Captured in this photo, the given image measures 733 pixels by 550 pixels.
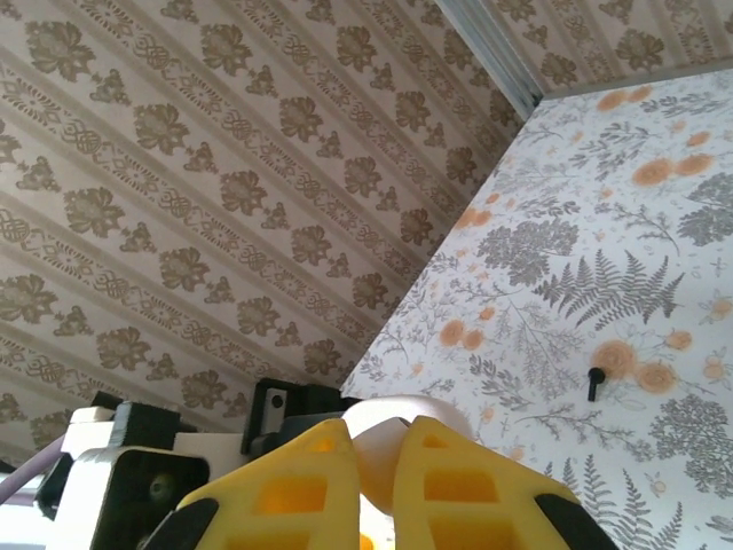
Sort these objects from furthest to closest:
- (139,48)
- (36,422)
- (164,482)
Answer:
1. (36,422)
2. (139,48)
3. (164,482)

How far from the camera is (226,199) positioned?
65.4cm

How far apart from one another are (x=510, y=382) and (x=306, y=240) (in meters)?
0.385

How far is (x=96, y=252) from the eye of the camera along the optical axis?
1.956 feet

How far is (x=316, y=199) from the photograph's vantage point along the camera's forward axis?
71.3 centimetres

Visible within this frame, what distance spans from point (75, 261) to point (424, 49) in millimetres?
617

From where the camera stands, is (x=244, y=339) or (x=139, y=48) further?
(x=244, y=339)

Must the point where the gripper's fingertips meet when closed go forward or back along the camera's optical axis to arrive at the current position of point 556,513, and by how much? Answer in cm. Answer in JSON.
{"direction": "back", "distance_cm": 3.5}

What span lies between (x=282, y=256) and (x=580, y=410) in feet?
1.546

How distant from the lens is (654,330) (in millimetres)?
410

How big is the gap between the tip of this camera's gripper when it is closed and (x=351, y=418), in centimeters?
4.1

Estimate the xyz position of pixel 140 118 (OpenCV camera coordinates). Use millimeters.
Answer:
(-303, -206, 585)

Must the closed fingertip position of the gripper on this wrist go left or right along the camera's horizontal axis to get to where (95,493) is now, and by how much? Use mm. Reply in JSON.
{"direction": "left", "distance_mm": 86}

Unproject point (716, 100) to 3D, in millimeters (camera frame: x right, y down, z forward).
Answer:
(397, -200, 507)

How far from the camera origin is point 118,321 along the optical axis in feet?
2.052

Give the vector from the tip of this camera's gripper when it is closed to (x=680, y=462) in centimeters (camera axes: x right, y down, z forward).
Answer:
(23.7, 10.8, 24.6)

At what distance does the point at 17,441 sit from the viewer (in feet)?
1.971

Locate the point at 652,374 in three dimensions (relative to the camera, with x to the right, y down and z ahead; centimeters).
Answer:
(24.9, 8.8, 39.0)

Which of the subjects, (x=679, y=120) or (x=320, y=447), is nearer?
(x=320, y=447)

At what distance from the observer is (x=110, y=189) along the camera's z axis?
0.588 m

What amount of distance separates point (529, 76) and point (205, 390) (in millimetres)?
772

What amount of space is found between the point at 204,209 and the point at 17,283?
0.249 meters

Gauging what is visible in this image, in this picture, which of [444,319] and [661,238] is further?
[444,319]

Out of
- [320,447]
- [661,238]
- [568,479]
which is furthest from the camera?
[661,238]

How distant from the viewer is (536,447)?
42.7 cm

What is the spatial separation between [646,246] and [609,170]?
144 millimetres

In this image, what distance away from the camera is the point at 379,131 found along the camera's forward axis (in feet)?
2.408
